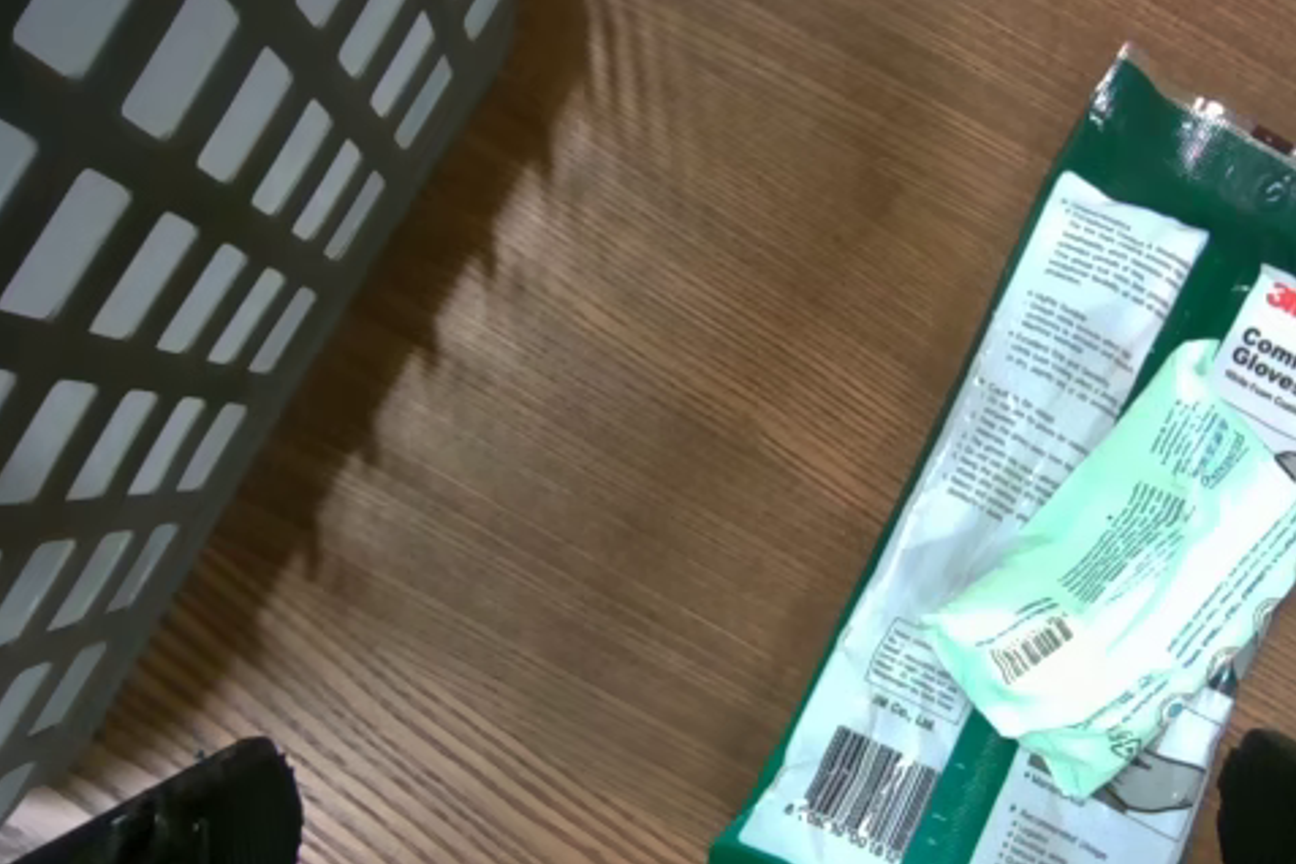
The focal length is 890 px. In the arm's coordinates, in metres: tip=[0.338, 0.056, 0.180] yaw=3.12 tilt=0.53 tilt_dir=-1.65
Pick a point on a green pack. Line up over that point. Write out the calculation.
Green pack: at (906, 840)
Where the gripper would land: (738, 623)
Error right in the image ≈ 0.052 m
Error up in the image ≈ -0.065 m
Image right, in the arm's axes = (cos(yaw), sin(yaw)) = (cos(3.12), sin(3.12)) = (-1.000, 0.022)
Image up, in the arm's axes = (-sin(yaw), cos(yaw)) = (-0.022, -1.000)
Move = error right × image right + error up × image up = 0.052 × (-1.000, 0.022) + (-0.065) × (-0.022, -1.000) = (-0.051, 0.066) m
Target = tip + move = (0.338, 0.056) + (-0.051, 0.066) = (0.287, 0.122) m
Length of the move = √((-0.051)² + 0.066²) = 0.083 m
Lined up before the move (within 0.02 m)? 0.083 ≥ 0.02, so no
